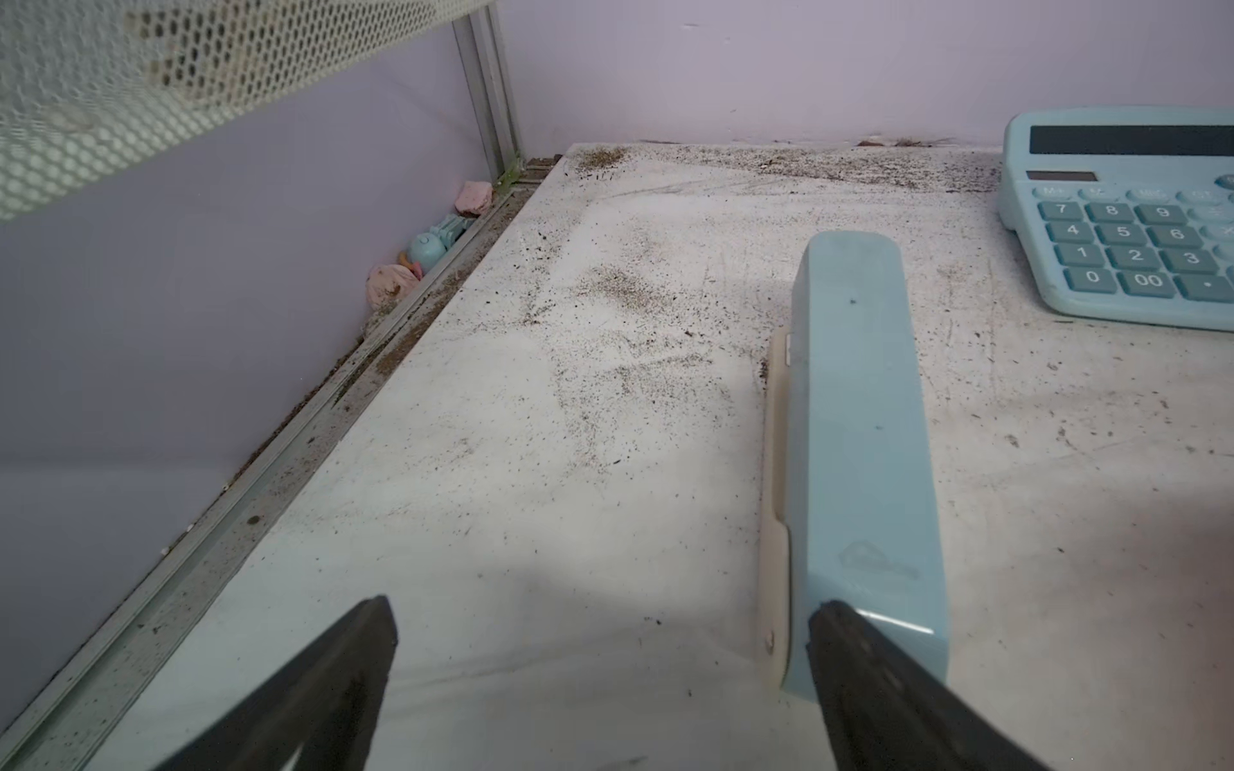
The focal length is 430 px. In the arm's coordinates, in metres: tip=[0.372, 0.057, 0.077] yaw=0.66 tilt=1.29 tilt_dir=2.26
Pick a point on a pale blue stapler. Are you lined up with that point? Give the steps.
Pale blue stapler: pixel (860, 453)
Spot straight below the gripper: (625, 698)
Offset right in the picture ≈ 0.071 m
Offset up in the picture ≈ 0.039 m
Picture right, in the arm's axes = (cos(yaw), sin(yaw)) = (cos(0.66), sin(0.66)) = (0.790, 0.613)
Picture up, in the arm's axes = (-sin(yaw), cos(yaw)) = (-0.613, 0.790)
Move = offset right × picture right + offset up × picture up = 0.071 × (0.790, 0.613) + 0.039 × (-0.613, 0.790) = (0.032, 0.074) m
New position = tip + move = (0.372, 0.057) + (0.032, 0.074) = (0.404, 0.131) m
Length of the move = √(0.032² + 0.074²) = 0.081 m
Lined up (within 0.02 m)? 0.081 ≥ 0.02, so no
